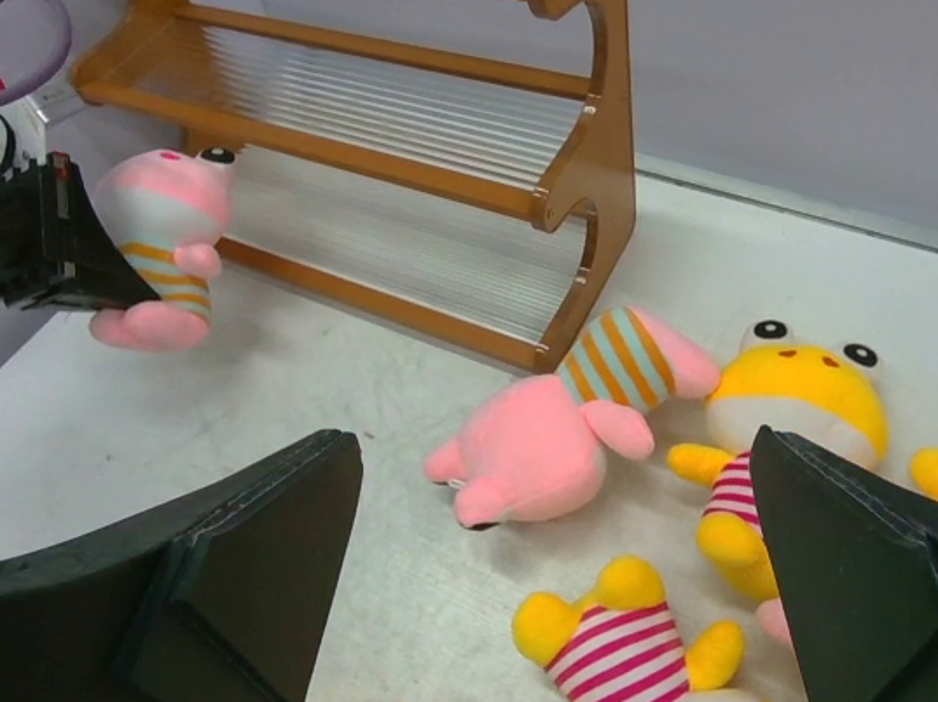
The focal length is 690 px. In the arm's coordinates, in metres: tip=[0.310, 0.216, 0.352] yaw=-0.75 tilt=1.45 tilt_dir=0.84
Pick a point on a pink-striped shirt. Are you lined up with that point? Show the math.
Pink-striped shirt: at (619, 669)
Where the gripper would land if lowered vertically: (628, 658)
Gap right in the image ≈ -0.005 m
Gap up in the image ≈ -0.006 m
Image right, in the arm's axes = (cos(yaw), sin(yaw)) = (cos(-0.75), sin(-0.75)) = (0.732, -0.682)
Image up, in the arm's axes = (-sin(yaw), cos(yaw)) = (0.682, 0.732)
Move = gap right × image right + gap up × image up = -0.005 × (0.732, -0.682) + (-0.006) × (0.682, 0.732) = (-0.008, -0.001) m
Goal = tip + move = (0.310, 0.216) + (-0.008, -0.001) = (0.302, 0.215) m
Distance to move = √((-0.008)² + (-0.001)²) = 0.008 m
Lined up (within 0.02 m)? 0.008 < 0.02, so yes
